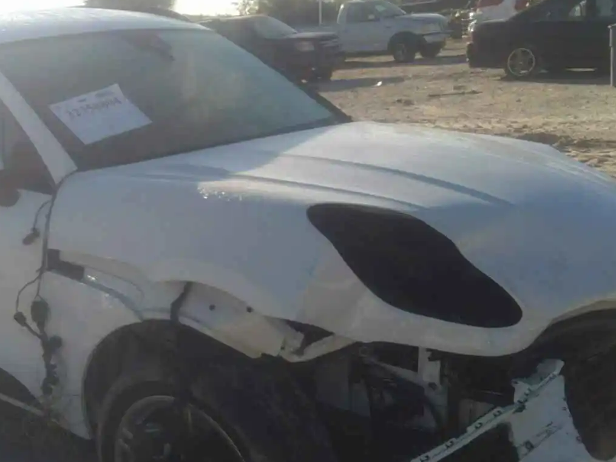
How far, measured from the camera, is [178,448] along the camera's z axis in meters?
2.67

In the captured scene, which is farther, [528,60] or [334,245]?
[528,60]

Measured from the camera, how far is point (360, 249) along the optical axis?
8.40 feet

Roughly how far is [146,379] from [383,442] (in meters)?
0.68

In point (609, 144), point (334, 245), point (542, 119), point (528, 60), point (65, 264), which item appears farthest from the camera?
point (528, 60)

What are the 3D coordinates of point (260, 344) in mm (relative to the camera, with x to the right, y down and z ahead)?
(-123, 296, 2555)

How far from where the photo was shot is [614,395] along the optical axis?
8.87ft

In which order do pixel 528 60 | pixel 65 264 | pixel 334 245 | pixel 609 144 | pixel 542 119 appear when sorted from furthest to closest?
1. pixel 528 60
2. pixel 542 119
3. pixel 609 144
4. pixel 65 264
5. pixel 334 245

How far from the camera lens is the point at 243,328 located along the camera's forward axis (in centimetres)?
257

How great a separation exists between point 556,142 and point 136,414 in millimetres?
8198

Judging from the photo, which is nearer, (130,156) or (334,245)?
(334,245)

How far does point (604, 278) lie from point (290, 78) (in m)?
2.24

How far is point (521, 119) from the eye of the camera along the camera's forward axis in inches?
498

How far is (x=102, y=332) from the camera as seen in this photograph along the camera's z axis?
2936 mm

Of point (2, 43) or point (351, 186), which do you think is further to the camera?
point (2, 43)

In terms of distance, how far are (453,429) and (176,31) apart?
243 centimetres

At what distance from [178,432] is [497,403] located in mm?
860

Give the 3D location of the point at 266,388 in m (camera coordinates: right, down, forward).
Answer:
(-0.11, 0.41, 2.57)

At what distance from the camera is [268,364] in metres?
2.63

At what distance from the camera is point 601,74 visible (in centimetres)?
1832

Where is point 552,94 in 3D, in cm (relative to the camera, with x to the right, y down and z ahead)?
(367, -205, 1549)

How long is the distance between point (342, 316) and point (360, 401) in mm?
447

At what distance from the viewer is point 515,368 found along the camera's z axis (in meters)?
2.54
